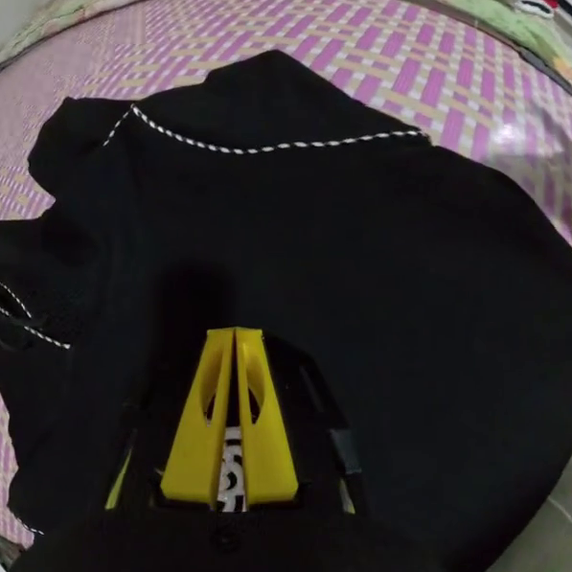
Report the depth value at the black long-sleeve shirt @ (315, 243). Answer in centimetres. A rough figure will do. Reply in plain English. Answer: Along the camera's viewing axis, the black long-sleeve shirt @ (315, 243) is 17 centimetres out.
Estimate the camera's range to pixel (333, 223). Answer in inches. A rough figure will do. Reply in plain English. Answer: From where the picture was taken, pixel (333, 223) is about 7 inches away.
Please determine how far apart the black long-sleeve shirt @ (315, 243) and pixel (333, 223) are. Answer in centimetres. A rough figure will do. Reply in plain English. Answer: Straight-line distance, the black long-sleeve shirt @ (315, 243) to pixel (333, 223): 2 centimetres.
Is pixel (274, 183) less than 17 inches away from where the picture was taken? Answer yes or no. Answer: Yes.
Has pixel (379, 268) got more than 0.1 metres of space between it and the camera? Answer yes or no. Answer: Yes.
